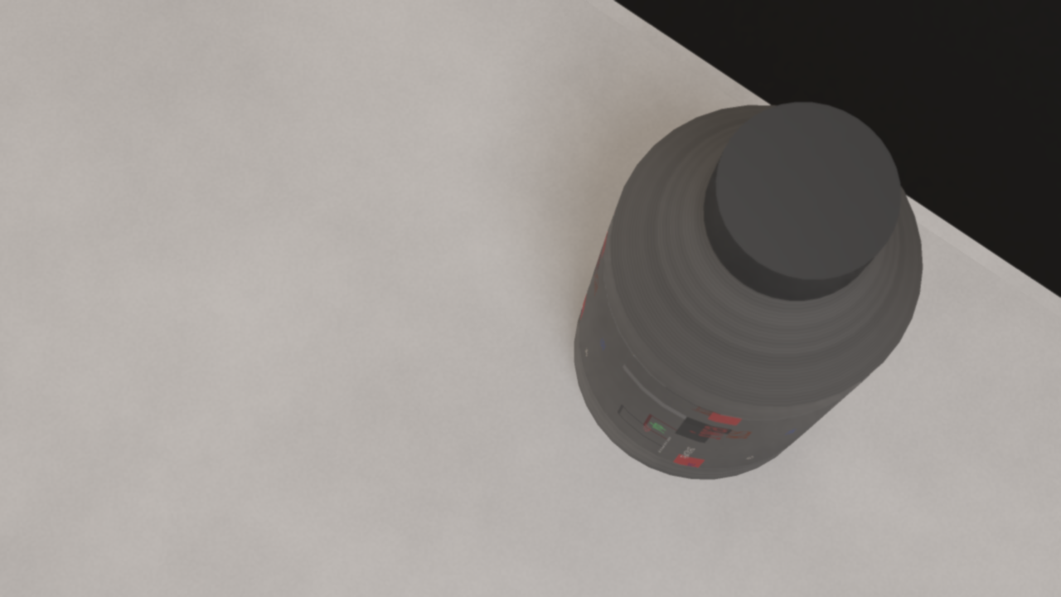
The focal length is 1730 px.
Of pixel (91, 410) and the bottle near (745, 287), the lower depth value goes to the bottle near (745, 287).
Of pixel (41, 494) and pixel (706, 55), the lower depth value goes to pixel (41, 494).
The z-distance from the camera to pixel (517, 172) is 15.6 inches.
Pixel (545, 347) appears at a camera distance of 15.2 inches.
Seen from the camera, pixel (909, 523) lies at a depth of 15.0 inches.
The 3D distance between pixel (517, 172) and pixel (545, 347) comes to 1.6 inches.
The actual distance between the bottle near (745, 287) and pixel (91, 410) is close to 6.3 inches.
